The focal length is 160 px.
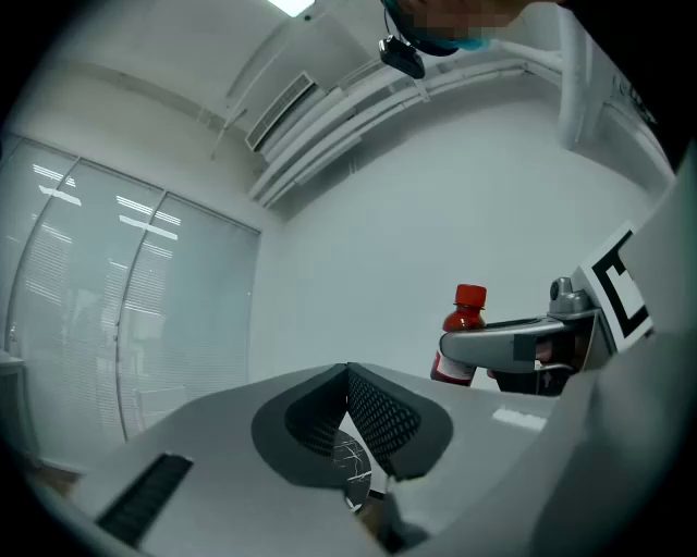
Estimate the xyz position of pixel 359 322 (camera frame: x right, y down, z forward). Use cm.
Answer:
(7.3, 28.0, 104.5)

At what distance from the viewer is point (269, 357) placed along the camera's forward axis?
57.87 inches

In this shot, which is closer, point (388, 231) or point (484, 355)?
point (484, 355)

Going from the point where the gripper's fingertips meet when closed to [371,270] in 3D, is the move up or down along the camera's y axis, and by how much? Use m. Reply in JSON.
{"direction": "up", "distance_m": 0.116}

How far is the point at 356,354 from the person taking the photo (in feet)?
3.285

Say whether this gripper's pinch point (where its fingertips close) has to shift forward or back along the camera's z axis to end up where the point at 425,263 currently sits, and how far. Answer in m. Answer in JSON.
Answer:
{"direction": "forward", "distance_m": 0.776}

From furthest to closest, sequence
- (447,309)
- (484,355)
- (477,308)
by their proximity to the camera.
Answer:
(447,309)
(477,308)
(484,355)

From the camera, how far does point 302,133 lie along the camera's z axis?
1143 millimetres

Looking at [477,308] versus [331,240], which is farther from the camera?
[331,240]

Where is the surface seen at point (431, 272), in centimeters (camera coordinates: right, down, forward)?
(45.9, -4.0, 85.1)

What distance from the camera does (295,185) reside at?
2.208m

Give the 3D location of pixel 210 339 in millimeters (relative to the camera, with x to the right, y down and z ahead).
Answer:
(-1161, 510, 1100)

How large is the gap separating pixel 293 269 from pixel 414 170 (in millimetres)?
1414

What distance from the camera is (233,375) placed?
1.154 m

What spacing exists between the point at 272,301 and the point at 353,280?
1.024 meters

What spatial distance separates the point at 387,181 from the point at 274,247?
4.680 feet

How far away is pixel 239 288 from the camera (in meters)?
1.427

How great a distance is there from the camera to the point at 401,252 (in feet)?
3.253

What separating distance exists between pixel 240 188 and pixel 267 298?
1.351m

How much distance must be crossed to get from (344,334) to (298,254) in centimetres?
98.4

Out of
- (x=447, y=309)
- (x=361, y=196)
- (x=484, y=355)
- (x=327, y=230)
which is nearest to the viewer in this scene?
(x=484, y=355)

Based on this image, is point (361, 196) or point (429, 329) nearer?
point (429, 329)

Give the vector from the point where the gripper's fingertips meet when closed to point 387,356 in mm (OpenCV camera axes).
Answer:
(214, 390, 775)

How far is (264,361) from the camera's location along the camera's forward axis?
1.412 meters

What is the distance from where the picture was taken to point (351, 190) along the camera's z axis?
142.6 centimetres

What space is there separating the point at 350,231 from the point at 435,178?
74.0cm

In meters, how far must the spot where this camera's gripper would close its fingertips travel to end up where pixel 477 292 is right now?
0.123
